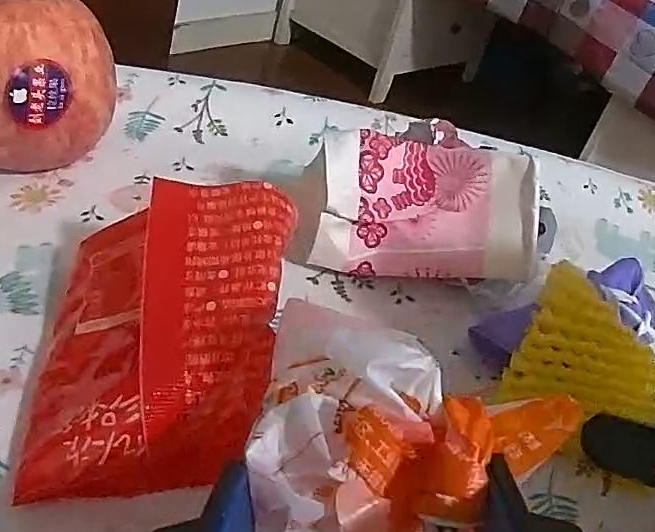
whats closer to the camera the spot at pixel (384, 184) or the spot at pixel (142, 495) the spot at pixel (142, 495)
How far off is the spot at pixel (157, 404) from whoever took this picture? 5.7 inches
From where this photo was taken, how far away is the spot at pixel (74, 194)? 9.4 inches
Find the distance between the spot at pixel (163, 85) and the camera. 11.7 inches
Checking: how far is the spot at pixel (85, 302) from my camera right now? 6.8 inches
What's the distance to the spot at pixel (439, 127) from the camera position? 10.9 inches
